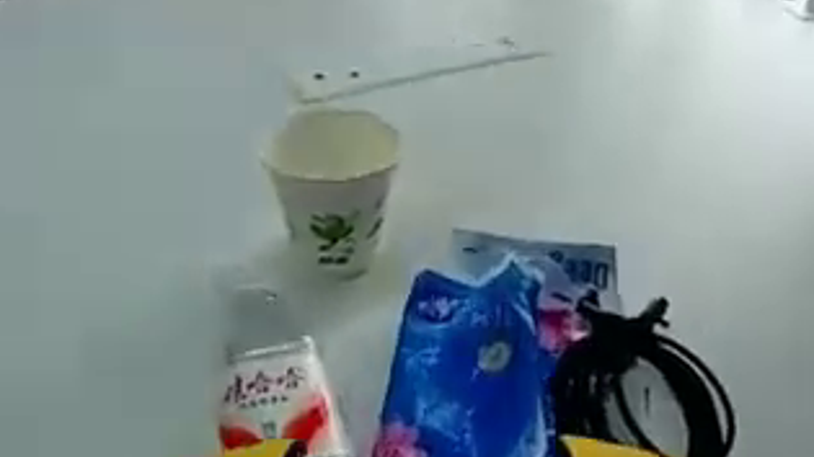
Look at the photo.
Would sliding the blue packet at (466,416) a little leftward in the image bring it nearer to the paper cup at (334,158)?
yes
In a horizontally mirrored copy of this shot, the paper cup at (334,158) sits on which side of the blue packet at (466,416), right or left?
right
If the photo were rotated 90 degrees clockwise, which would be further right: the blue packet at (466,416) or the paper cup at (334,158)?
the paper cup
